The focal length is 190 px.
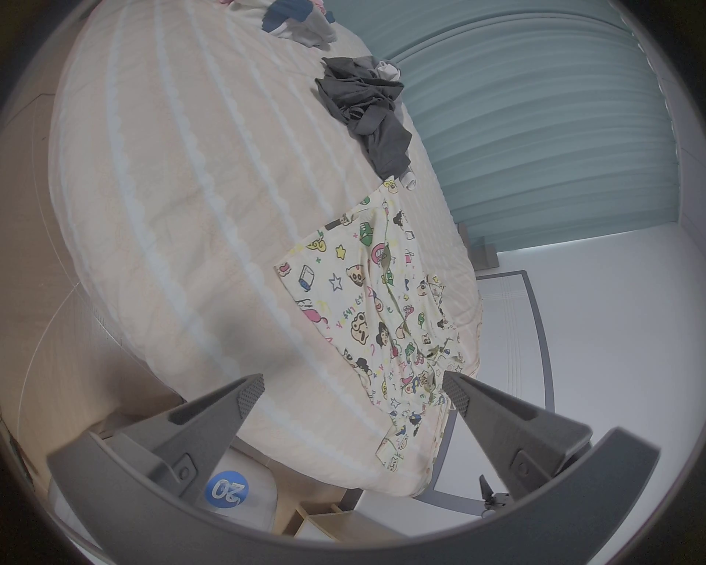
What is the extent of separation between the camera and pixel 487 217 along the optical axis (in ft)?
4.49

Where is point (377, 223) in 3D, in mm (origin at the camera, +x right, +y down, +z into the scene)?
(49, -115, 360)

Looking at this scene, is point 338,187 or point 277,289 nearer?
point 277,289

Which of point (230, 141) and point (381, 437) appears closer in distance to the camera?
point (230, 141)

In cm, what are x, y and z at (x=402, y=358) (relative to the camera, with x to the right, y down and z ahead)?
(10.6, 16.0, 37.8)

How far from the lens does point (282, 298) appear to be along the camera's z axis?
210 mm

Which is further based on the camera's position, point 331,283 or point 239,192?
point 331,283

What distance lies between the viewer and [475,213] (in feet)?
4.60

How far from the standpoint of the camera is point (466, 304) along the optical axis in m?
0.70

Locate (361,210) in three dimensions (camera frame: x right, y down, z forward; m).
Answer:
(0.017, -0.134, 0.345)

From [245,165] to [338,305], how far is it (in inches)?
8.66

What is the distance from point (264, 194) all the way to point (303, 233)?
0.07 m

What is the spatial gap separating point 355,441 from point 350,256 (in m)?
0.31

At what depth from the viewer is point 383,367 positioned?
32.5 centimetres

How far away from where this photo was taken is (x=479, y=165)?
110.2 centimetres

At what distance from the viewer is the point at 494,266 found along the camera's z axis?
1.32 metres

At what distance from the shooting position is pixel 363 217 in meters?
0.34

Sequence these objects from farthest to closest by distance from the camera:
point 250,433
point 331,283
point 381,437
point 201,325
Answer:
point 381,437
point 331,283
point 250,433
point 201,325

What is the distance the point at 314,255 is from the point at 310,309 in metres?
0.07

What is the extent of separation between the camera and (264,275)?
7.76 inches

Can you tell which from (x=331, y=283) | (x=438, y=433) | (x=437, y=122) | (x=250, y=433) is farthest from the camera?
(x=437, y=122)

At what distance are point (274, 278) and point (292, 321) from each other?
0.179 feet

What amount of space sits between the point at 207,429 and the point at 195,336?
0.410 feet
